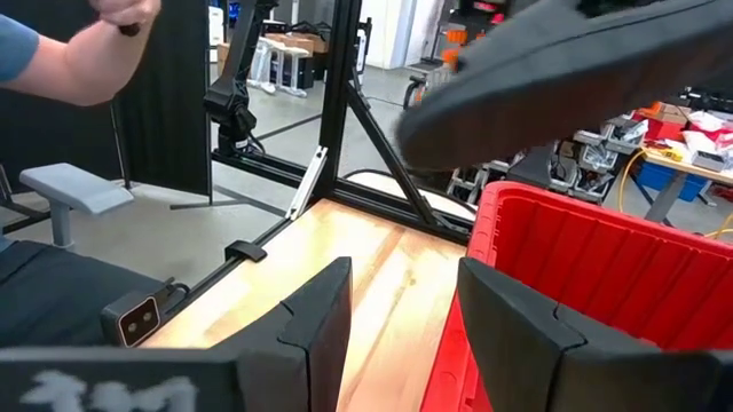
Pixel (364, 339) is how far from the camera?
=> Approx. 45.9 cm.
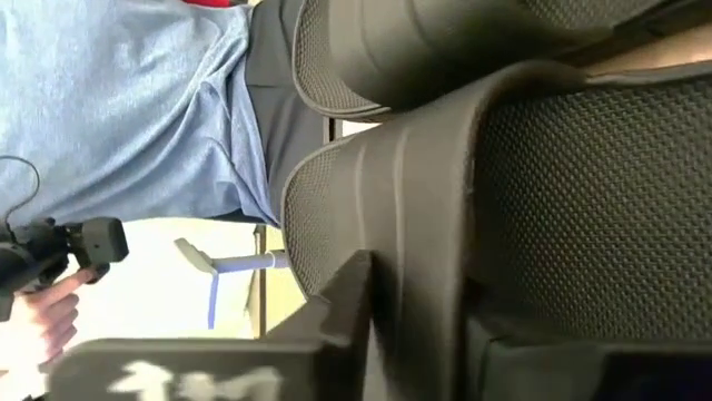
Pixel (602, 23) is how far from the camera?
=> Approx. 8.3 cm.
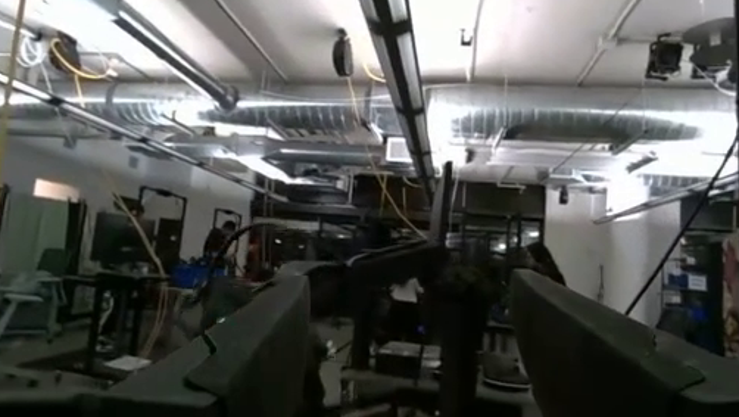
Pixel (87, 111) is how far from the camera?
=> Approx. 449.1 cm.
